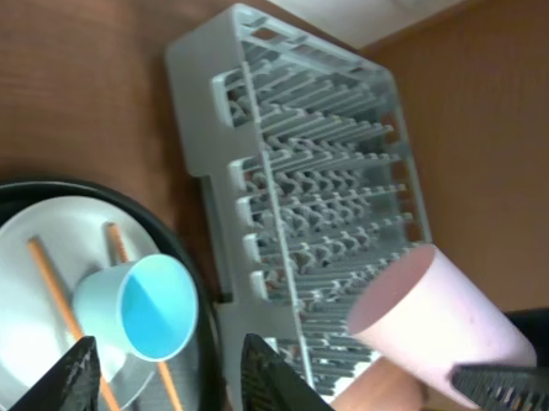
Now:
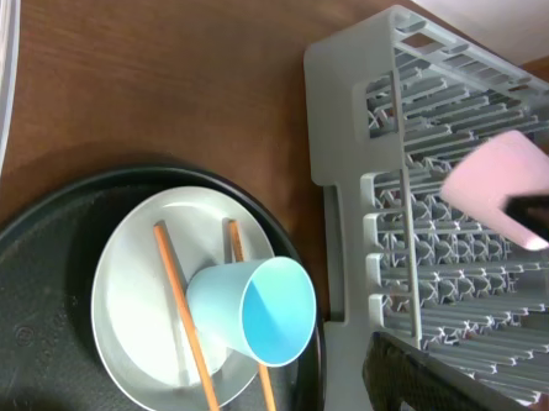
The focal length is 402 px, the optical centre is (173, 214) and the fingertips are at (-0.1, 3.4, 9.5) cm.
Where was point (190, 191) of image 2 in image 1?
[62, 202]
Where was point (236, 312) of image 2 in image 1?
[115, 316]
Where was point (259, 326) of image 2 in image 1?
[144, 324]
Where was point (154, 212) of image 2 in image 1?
[26, 229]
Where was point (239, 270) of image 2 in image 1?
[116, 274]
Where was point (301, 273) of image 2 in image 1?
[177, 266]
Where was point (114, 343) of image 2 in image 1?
[1, 373]
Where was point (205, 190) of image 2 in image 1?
[77, 198]
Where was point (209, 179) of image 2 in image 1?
[79, 187]
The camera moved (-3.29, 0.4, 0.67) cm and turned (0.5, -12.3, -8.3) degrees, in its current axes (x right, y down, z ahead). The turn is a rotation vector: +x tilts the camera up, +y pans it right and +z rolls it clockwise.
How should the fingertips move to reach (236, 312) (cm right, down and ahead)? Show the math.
In image 1: (115, 316)
Lens distortion: small
Corrected for the turn = (115, 316) rotated by (-0.5, 12.3, 8.3) degrees = (187, 315)
Parallax in x = 187 - 236 = -49 px
Pixels from centre = 187 - 173 = 14 px
Depth = (focal length × move right - pixels from centre × move ahead) / parallax = (402 × (-3.29) - 14 × 0.67) / (-49) = (-1322.58 - 9.38) / (-49) = -1331.96 / (-49) = 27.2 cm
Right of the camera = (x - centre x) × depth / focal length = (236 - 173) × 27.2 / 402 = 4.3 cm
Down from the camera = (y - centre y) × depth / focal length = (312 - 214) × 27.2 / 402 = 6.6 cm
From the fingertips = (right, down, depth) - fingertips = (4.3, 6.6, 27.2) - (-0.1, 3.4, 9.5) = (4.4, 3.2, 17.7) cm
Would closing now pinch that exact spot? no
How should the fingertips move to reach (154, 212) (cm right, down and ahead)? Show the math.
In image 1: (26, 229)
Lens distortion: small
Corrected for the turn = (26, 229) rotated by (-0.5, 12.3, 8.3) degrees = (117, 217)
Parallax in x = 117 - 154 = -37 px
Pixels from centre = 117 - 173 = -56 px
Depth = (focal length × move right - pixels from centre × move ahead) / parallax = (402 × (-3.29) - (-56) × 0.67) / (-37) = (-1322.58 - (-37.52)) / (-37) = -1285.06 / (-37) = 34.7 cm
Right of the camera = (x - centre x) × depth / focal length = (154 - 173) × 34.7 / 402 = -1.6 cm
Down from the camera = (y - centre y) × depth / focal length = (212 - 214) × 34.7 / 402 = -0.2 cm
From the fingertips = (right, down, depth) - fingertips = (-1.6, -0.2, 34.7) - (-0.1, 3.4, 9.5) = (-1.5, -3.6, 25.2) cm
Would closing now pinch that exact spot? no
